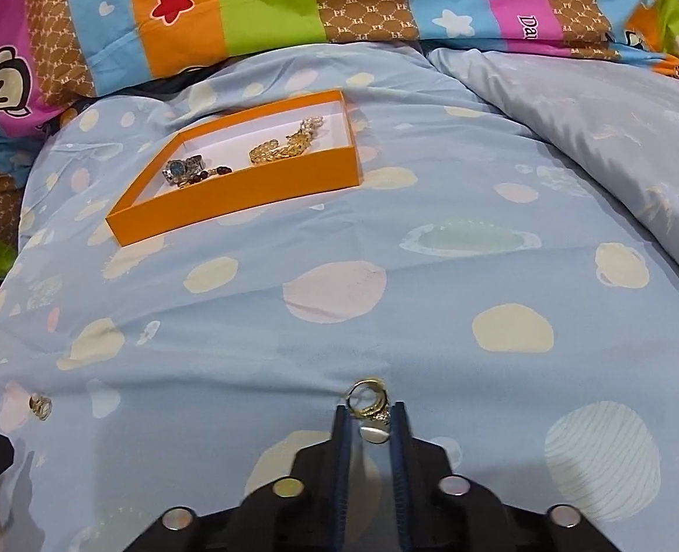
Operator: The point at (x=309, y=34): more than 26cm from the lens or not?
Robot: Yes
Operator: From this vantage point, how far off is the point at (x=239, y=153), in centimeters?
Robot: 35.9cm
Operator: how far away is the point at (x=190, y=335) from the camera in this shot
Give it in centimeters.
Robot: 16.8cm
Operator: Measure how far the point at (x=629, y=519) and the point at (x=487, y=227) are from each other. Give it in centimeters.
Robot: 16.2cm
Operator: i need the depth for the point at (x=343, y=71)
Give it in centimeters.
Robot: 42.9cm
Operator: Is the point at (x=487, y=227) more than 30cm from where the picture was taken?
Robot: No
